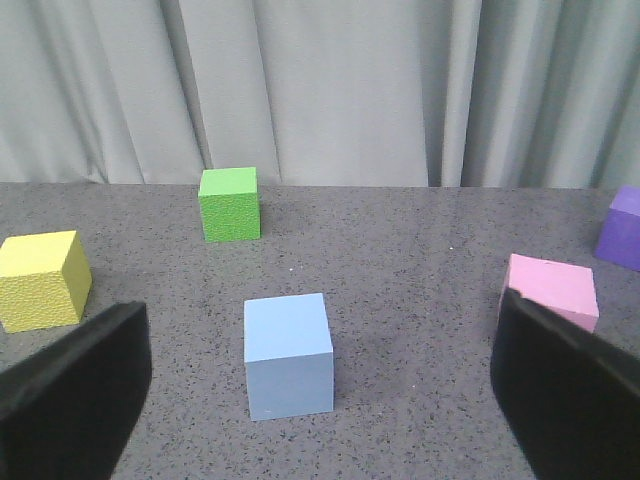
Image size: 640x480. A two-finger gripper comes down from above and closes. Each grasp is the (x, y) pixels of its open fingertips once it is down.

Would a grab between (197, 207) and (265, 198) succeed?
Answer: Yes

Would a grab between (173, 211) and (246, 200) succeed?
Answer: No

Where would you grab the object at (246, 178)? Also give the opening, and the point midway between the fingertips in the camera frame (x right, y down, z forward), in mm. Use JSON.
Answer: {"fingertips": [[194, 207], [268, 201]], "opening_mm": 82, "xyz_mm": [-101, -15, 555]}

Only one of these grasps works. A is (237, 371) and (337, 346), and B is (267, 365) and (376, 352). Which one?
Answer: A

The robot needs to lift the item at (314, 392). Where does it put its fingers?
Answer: [[232, 361], [342, 348]]

